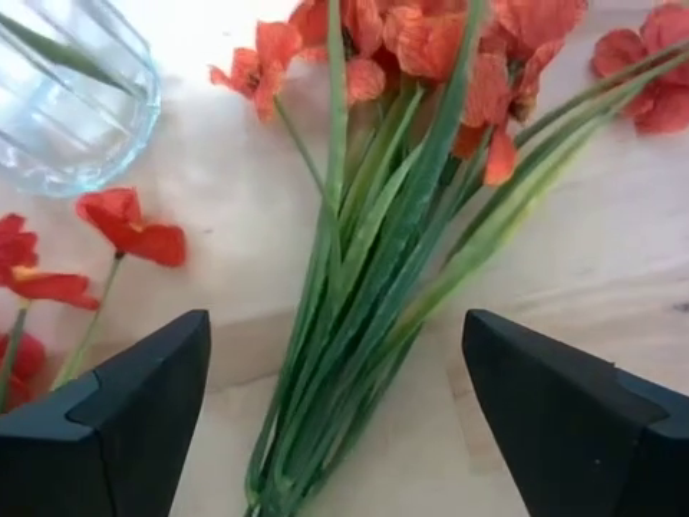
Which is closer: pixel (197, 49), pixel (177, 388)? Pixel (177, 388)
Tell me how far into the scene pixel (404, 328) sits, measured from the camera. Approximately 14.0 centimetres
How far is it from pixel (404, 328) over to pixel (177, 388)? Approximately 7.6 centimetres
Find the distance between pixel (495, 276) and the camera. Approximately 15.5 centimetres
Looking at this photo, what's the depth of pixel (676, 167)? Approximately 15.4 centimetres
What depth would a depth sensor at the camera report for pixel (39, 320)? Approximately 16.6 centimetres
How far does the camera sit from pixel (61, 210)? Approximately 17.3 centimetres
